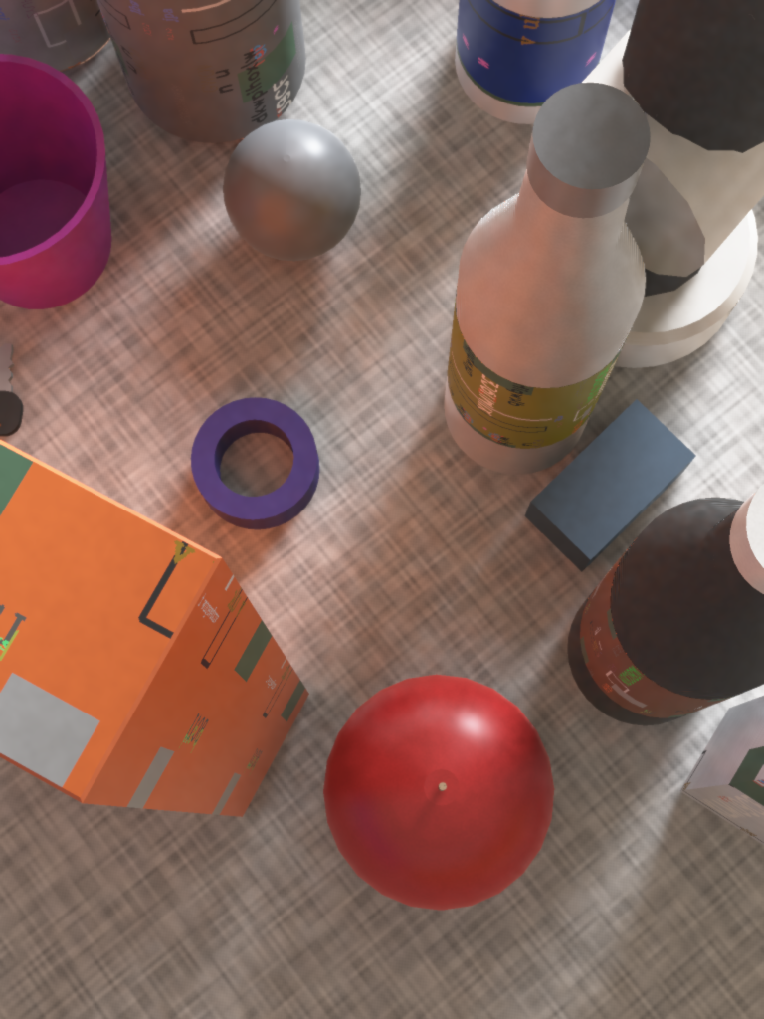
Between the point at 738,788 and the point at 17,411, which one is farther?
the point at 17,411

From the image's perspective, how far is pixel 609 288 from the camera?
41.5cm

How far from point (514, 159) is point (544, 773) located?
271 mm

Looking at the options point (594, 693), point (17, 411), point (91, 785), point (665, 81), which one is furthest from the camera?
point (17, 411)

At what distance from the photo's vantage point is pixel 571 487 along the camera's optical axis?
0.54 m

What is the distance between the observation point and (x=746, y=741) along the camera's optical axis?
1.563ft

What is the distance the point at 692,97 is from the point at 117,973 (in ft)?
1.23

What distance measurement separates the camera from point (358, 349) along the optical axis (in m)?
0.59

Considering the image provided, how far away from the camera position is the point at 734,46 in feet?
1.24

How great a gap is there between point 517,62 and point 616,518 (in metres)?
0.19

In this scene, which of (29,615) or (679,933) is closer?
(29,615)

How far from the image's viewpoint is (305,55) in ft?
2.00

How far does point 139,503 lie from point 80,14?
0.681 feet

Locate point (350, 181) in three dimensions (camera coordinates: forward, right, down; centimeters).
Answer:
(55.7, -1.3, -13.2)

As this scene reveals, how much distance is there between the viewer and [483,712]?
19.10 inches

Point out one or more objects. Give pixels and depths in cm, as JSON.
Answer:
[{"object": "bottle", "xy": [549, 287], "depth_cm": 40.8}, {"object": "ball", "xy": [291, 190], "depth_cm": 54.4}]

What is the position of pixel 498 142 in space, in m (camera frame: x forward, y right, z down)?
(0.606, 0.051, -0.160)

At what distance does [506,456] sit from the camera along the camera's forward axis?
21.55 inches
